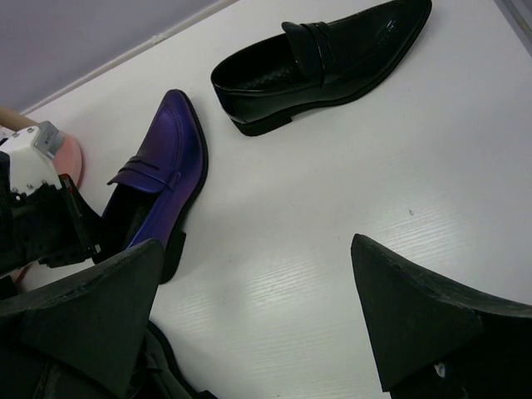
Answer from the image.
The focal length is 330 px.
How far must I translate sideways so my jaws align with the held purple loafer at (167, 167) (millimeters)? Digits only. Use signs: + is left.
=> 132
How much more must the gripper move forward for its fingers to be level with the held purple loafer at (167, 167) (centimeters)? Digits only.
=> 24.8
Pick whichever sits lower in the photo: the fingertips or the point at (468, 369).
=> The point at (468, 369)
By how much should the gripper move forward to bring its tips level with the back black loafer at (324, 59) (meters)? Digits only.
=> 0.302
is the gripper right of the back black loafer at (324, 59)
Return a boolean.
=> False
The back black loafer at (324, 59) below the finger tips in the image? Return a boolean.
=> False
